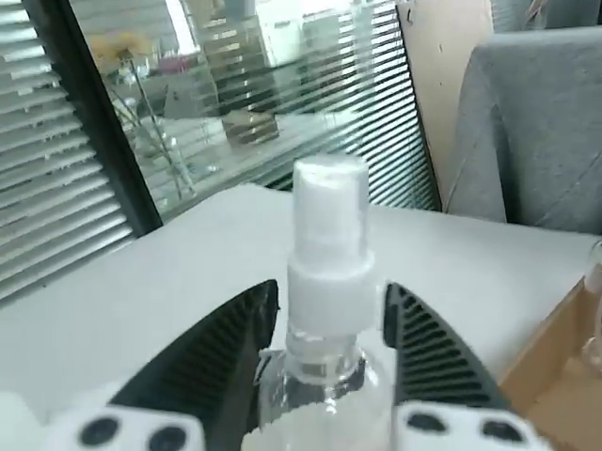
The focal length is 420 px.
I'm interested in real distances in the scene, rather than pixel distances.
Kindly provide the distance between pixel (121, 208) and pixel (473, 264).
569 mm
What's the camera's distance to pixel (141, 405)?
78 mm
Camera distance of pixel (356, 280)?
115 mm
